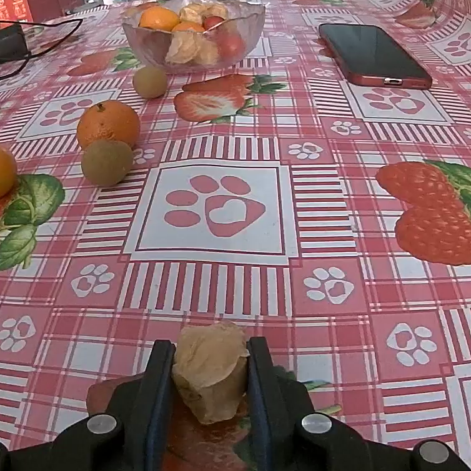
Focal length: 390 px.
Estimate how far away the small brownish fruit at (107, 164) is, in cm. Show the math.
True span ≈ 2.5 cm
Opposite edges: (107, 139), (107, 186)
Span in pixels = 186 - 139 = 47 px
Distance = focal length · true span / span in pixels = 390 · 2.5 / 47 = 20.7 cm
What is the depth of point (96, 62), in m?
0.363
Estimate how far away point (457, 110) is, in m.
0.234
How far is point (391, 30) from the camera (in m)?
0.374
